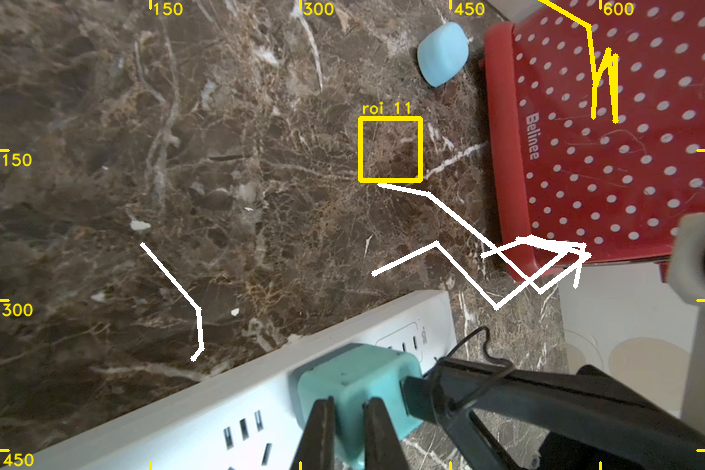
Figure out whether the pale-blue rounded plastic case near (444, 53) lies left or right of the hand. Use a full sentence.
The side of the gripper that the pale-blue rounded plastic case near (444, 53) is on is the right.
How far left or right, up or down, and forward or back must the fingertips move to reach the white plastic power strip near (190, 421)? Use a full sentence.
Using the gripper's own axes, the move from the fingertips to the white plastic power strip near (190, 421) is 0.058m to the left, 0.011m down and 0.005m forward.
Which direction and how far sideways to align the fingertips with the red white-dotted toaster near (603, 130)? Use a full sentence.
Laterally, the red white-dotted toaster near (603, 130) lies away from the gripper tips by 0.227m to the right.
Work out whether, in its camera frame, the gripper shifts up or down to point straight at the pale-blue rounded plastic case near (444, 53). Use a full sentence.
To line up on the pale-blue rounded plastic case near (444, 53), the camera view shows the gripper should go up.
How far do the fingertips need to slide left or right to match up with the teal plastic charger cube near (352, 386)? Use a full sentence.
The left-right offset of the teal plastic charger cube near (352, 386) with respect to the end effector is 0.002m to the right.
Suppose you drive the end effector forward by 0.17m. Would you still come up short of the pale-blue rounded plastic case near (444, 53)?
Yes.
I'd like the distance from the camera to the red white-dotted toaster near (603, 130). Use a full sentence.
The camera is separated from the red white-dotted toaster near (603, 130) by 0.251m.
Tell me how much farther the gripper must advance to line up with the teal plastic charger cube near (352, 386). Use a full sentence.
The remaining forward travel before the fingers are even with the teal plastic charger cube near (352, 386) is 0.009m.
